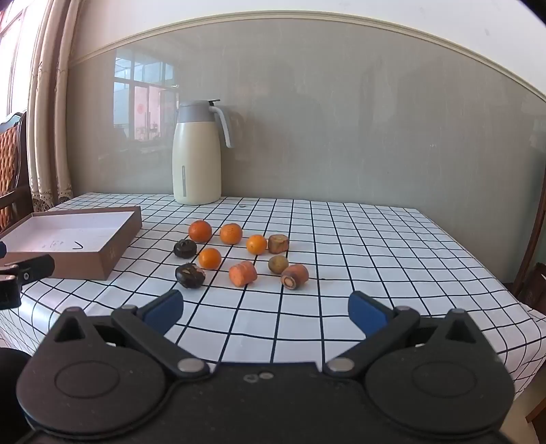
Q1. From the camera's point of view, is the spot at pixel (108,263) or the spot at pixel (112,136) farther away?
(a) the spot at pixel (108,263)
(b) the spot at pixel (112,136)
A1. b

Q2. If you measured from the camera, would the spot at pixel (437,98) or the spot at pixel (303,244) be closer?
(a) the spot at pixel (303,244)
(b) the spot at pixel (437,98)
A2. a

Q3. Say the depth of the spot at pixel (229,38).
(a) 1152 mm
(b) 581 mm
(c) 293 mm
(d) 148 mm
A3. b

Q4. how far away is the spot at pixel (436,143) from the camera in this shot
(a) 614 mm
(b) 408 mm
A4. a

